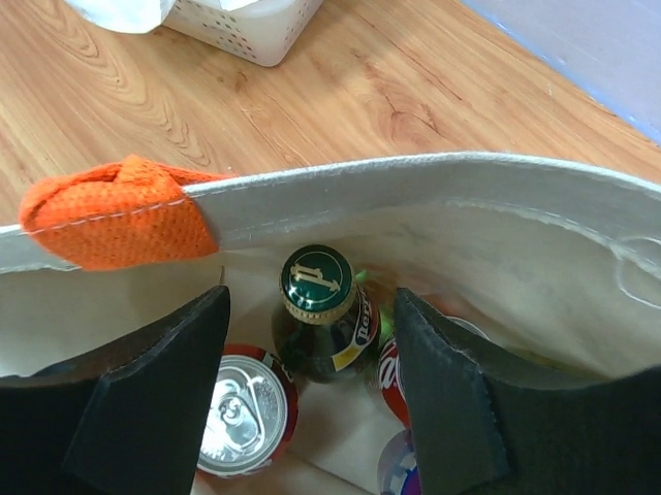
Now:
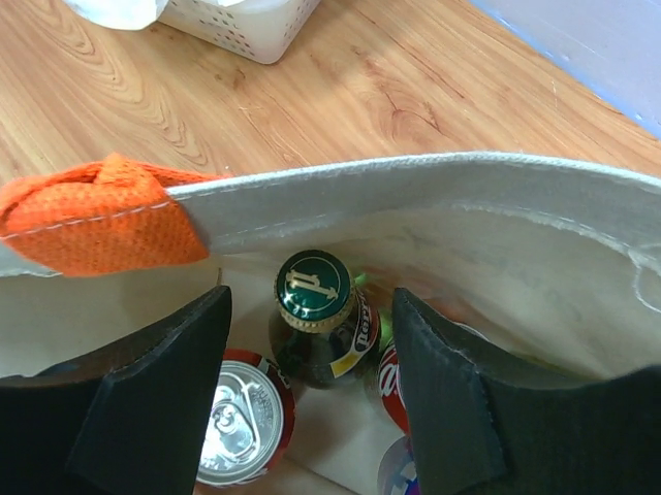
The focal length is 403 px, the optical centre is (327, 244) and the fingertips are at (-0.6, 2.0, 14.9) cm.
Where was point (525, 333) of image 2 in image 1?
[519, 327]
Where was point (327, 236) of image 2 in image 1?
[330, 232]
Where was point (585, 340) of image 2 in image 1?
[575, 332]
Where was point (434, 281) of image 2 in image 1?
[432, 277]
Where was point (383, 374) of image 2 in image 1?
[383, 368]
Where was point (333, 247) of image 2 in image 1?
[335, 243]
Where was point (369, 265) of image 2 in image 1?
[369, 262]
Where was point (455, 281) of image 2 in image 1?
[453, 277]
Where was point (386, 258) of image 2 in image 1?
[385, 254]
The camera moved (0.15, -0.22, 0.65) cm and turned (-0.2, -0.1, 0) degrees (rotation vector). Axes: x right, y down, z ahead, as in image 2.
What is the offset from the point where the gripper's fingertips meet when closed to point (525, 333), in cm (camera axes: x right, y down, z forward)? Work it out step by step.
In image 1: (519, 327)
Lens distortion: small
Corrected for the turn = (519, 327) rotated by (0.2, 0.1, 0) degrees = (520, 326)
Parallax in y = 326 - 333 = -7 px, too small to triangulate
Depth by eye: about 17.3 cm
Right of the camera = (x - centre x) * depth / focal length = (525 - 327) * 17.3 / 403 = 8.5 cm
Down from the camera = (y - centre y) * depth / focal length = (333 - 244) * 17.3 / 403 = 3.8 cm
Offset = (right, down, depth) - fingertips = (8.5, 3.8, 17.3) - (-0.6, 2.0, 14.9) = (9.1, 1.8, 2.4) cm
Would the fingertips close on that exact spot? no
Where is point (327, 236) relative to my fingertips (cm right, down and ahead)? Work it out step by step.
In image 1: (330, 232)
Lens distortion: small
Corrected for the turn = (330, 232) rotated by (0.2, 0.1, 0) degrees = (331, 231)
Parallax in y = 231 - 236 = -5 px, too small to triangulate
Depth by eye: about 13.1 cm
Right of the camera = (x - centre x) * depth / focal length = (327 - 327) * 13.1 / 403 = 0.0 cm
Down from the camera = (y - centre y) * depth / focal length = (236 - 244) * 13.1 / 403 = -0.3 cm
Offset = (right, down, depth) - fingertips = (0.0, -0.3, 13.1) - (-0.6, 2.0, 14.9) = (0.6, -2.3, -1.8) cm
Would the fingertips close on that exact spot? no
